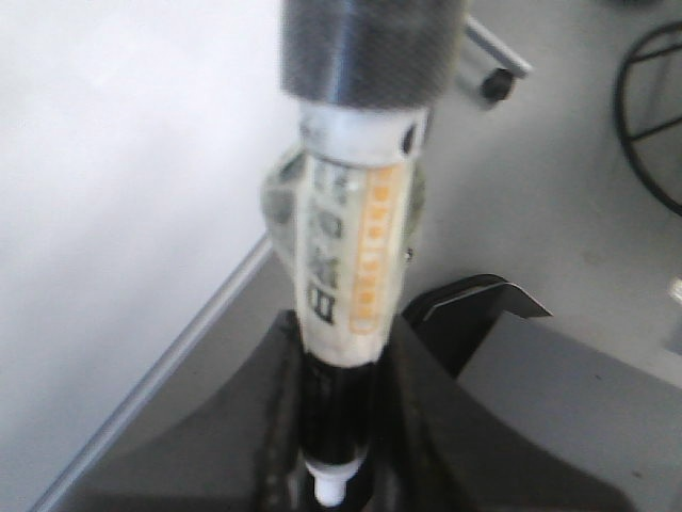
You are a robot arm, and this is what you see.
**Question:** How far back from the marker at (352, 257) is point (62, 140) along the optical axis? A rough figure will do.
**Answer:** Approximately 11 cm.

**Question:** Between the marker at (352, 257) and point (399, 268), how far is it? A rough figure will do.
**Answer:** They're about 1 cm apart.

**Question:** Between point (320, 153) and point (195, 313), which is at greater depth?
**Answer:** It's point (195, 313).

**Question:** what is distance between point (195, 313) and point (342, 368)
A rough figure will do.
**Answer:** Roughly 22 cm.

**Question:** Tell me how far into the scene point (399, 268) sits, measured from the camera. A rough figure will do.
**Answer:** Looks like 9 cm.

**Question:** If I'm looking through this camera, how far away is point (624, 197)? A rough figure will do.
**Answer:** 114 cm or so.

